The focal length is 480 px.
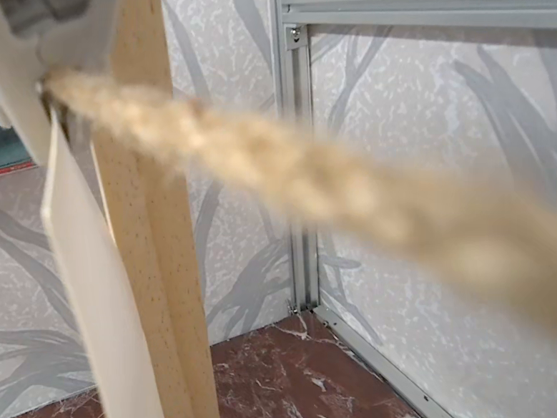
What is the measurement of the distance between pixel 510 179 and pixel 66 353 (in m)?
0.555

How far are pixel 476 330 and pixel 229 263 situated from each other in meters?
0.322

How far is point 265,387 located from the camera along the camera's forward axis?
2.004 feet

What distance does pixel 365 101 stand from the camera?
59.2cm

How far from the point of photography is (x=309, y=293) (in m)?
0.784

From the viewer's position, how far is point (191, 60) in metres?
0.612

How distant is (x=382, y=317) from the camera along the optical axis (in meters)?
0.669

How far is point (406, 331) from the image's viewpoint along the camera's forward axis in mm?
637

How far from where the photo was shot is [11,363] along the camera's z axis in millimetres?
605

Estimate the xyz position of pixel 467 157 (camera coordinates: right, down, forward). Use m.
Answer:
(0.153, -0.039, 0.500)

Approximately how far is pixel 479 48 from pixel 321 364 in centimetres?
36.8

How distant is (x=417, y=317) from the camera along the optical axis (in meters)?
0.616

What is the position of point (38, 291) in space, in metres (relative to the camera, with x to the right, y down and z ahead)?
(-0.326, 0.104, 0.595)

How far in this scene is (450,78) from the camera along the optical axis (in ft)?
1.615

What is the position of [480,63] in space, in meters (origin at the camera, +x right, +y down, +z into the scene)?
(0.149, -0.105, 0.466)

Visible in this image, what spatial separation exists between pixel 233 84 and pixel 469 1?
295 millimetres

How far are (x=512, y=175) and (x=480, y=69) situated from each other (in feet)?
0.275
